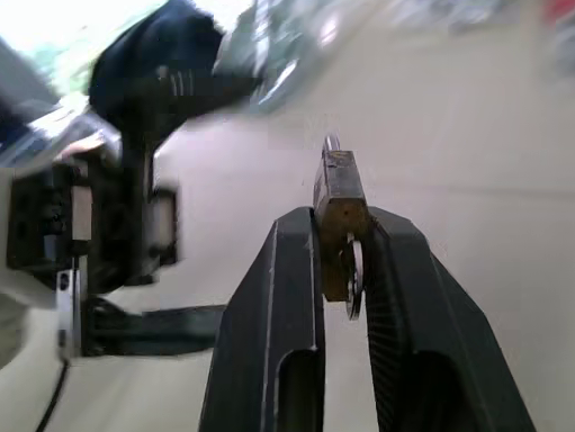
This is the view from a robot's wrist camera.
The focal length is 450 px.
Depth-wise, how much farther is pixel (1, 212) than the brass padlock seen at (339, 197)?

roughly 7.4 centimetres

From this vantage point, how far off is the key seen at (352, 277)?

roughly 8.2 centimetres

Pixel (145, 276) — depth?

roughly 17.4 centimetres

